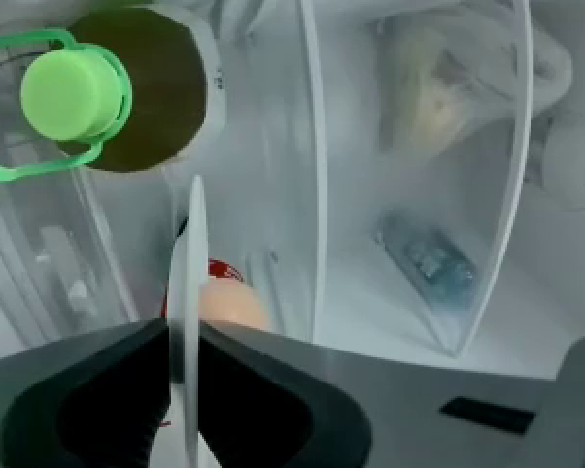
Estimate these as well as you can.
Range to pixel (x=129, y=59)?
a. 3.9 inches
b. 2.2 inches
a.
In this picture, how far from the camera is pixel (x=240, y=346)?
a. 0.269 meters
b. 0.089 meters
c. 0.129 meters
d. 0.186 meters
b.
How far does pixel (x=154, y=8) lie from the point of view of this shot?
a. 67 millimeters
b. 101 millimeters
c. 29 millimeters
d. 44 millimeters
b.
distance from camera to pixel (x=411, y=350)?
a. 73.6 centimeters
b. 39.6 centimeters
b.
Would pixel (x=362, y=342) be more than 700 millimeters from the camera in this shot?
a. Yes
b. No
b.
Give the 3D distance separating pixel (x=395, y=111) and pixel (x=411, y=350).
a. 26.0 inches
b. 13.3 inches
b.
